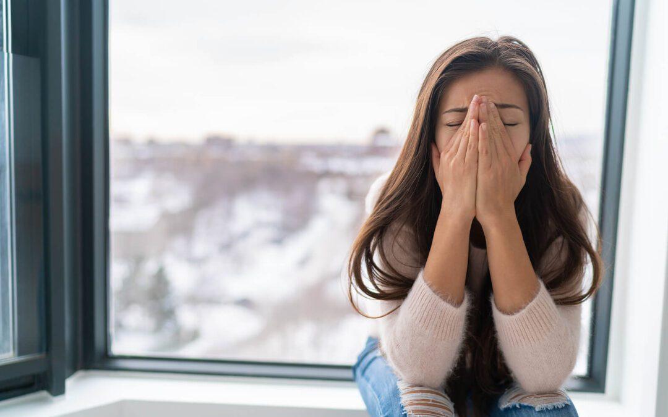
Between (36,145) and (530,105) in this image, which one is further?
(36,145)

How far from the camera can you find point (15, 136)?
1.05 m

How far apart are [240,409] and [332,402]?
0.24 metres

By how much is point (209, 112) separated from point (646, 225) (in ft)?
3.98

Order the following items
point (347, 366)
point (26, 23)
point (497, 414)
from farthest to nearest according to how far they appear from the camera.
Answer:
point (347, 366), point (26, 23), point (497, 414)

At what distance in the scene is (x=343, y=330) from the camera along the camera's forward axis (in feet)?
4.66

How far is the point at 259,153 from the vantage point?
1362 millimetres

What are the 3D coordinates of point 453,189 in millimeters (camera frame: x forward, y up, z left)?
(865, 37, -232)

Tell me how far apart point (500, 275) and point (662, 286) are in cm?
47

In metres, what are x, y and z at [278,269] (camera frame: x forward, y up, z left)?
(1.41, -0.19, 0.18)

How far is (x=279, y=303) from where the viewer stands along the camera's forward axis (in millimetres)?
1426

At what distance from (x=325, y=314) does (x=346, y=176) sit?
44cm

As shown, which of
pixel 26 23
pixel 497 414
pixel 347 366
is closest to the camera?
pixel 497 414

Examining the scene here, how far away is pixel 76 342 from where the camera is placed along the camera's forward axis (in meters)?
1.28

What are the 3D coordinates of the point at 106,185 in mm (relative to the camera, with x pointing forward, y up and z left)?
(1299, 67, 664)

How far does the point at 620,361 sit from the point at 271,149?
114 cm

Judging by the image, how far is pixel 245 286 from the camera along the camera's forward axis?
4.66 ft

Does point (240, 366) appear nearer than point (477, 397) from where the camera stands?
No

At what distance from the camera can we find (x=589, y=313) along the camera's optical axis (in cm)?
128

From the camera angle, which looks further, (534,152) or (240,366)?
(240,366)

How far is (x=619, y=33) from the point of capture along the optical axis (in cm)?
118

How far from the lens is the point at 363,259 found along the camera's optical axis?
0.99 m

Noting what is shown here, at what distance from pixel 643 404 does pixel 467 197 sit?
2.44 ft
